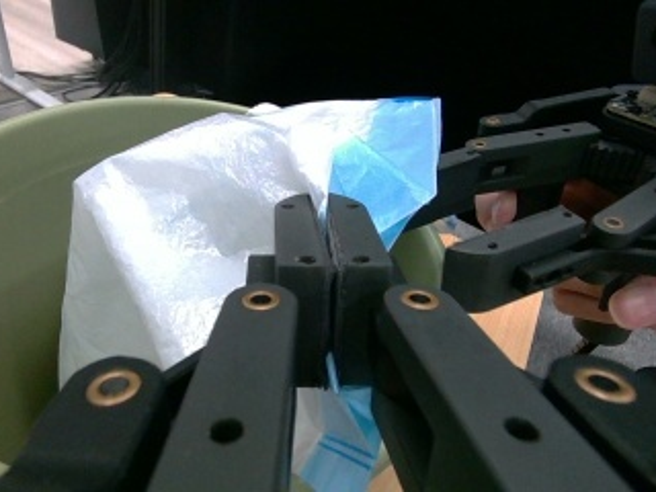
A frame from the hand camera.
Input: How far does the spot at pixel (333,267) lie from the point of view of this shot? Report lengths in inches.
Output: 3.6
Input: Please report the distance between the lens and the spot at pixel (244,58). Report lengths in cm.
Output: 149.7
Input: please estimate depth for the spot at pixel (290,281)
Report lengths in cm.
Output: 8.7
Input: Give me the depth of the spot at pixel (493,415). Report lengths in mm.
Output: 54
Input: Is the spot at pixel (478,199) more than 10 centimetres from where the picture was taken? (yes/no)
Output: Yes
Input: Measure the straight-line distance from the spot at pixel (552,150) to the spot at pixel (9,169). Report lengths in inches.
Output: 9.2
